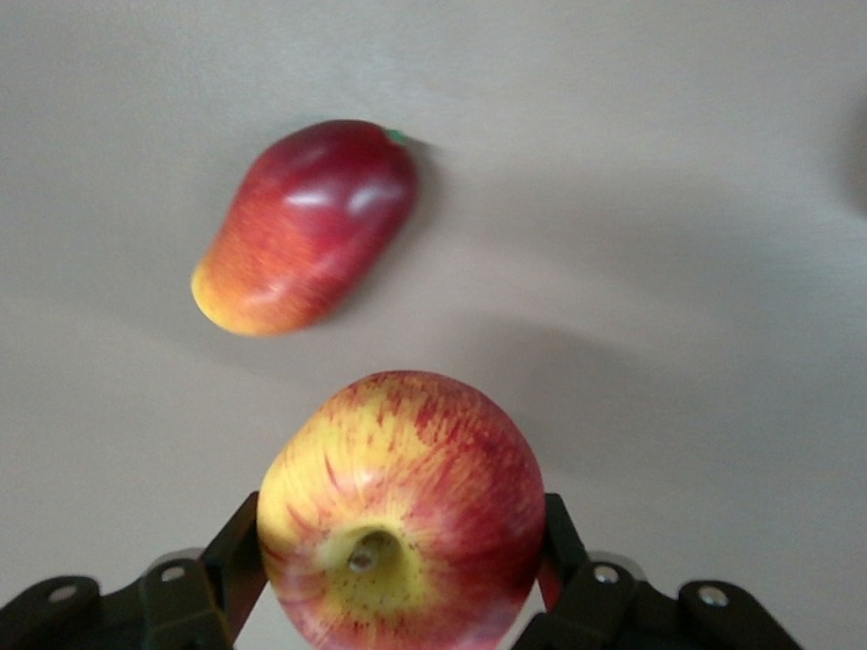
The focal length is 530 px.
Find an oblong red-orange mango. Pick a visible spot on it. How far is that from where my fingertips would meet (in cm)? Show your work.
Where the fingertips would meet: at (404, 529), depth ~ 16.4 cm
Oblong red-orange mango: at (306, 224), depth ~ 20.6 cm
Forward = object depth - fingertip depth = 20.6 - 16.4 = 4.2 cm
Right of the fingertips ~ -4.1 cm
Down from the fingertips ~ -10.4 cm
Straight-line distance = sqrt(forward**2 + right**2 + down**2) = sqrt(4.2**2 + (-4.1)**2 + (-10.4)**2) = 11.9 cm
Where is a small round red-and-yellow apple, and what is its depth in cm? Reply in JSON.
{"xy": [403, 508], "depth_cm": 11.6}
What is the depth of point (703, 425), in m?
0.263
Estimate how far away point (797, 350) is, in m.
0.245
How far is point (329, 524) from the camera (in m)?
0.118
